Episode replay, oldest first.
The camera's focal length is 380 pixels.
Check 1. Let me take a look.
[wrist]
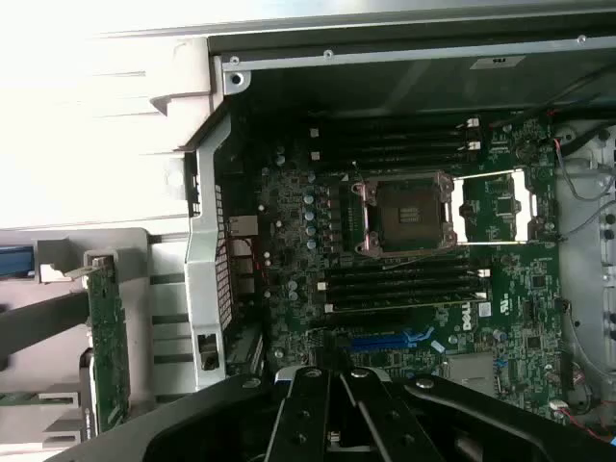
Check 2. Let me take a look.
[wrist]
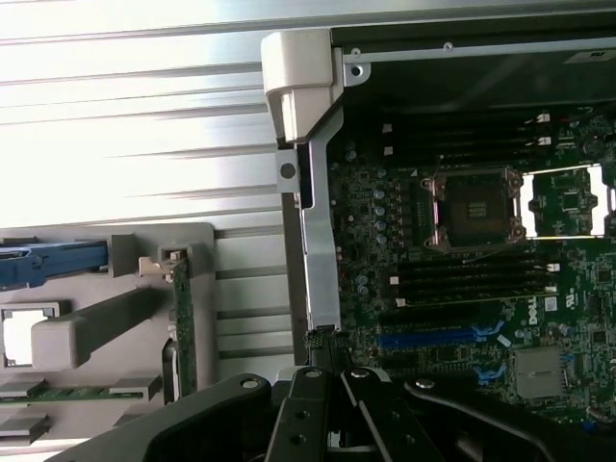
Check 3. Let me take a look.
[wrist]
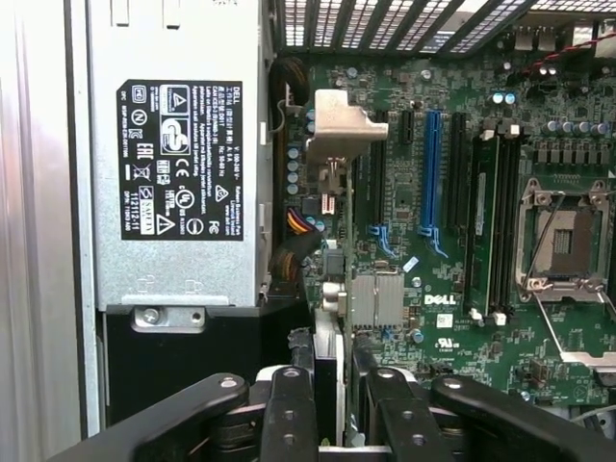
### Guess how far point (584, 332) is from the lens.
The depth is 12.7 inches.

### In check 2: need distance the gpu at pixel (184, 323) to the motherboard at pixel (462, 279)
Around 9.8 inches.

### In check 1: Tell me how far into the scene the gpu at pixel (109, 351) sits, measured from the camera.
Its depth is about 12.4 inches.

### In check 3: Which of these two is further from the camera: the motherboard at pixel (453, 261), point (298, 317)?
That's the motherboard at pixel (453, 261).

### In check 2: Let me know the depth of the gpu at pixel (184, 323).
I'd say 12.1 inches.

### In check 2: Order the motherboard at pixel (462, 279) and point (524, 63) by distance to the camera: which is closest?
Pretty sure it's point (524, 63).

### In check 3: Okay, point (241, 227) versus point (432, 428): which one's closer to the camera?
Point (432, 428) is the nearer one.

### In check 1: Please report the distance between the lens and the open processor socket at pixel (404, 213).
Around 13.8 inches.

